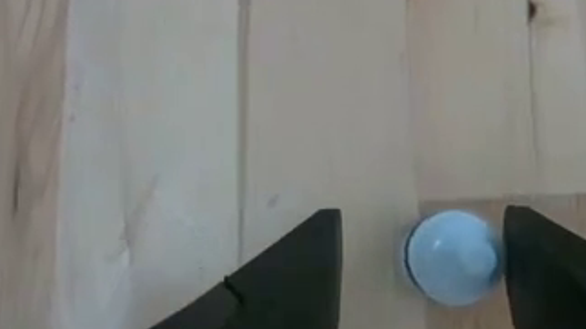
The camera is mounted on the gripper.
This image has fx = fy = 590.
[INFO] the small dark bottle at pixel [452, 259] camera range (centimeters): 10.5
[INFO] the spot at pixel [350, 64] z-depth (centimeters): 15.0
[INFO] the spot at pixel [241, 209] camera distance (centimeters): 14.7
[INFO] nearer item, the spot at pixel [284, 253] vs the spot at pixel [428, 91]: spot at pixel [284, 253]
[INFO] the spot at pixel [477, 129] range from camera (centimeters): 14.4
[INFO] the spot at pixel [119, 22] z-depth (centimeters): 15.8
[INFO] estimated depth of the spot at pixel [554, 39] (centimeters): 14.6
